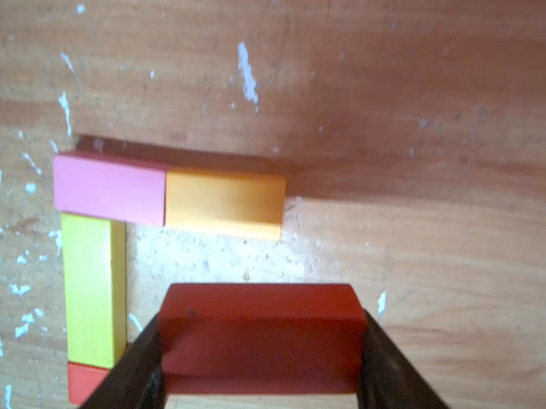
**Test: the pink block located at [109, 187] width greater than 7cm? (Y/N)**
N.

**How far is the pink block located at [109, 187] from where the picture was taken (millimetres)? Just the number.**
147

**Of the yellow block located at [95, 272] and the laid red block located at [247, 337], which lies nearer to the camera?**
laid red block

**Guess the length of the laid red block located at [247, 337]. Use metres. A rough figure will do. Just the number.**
0.06

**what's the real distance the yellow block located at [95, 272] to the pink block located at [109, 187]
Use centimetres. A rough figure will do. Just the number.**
5

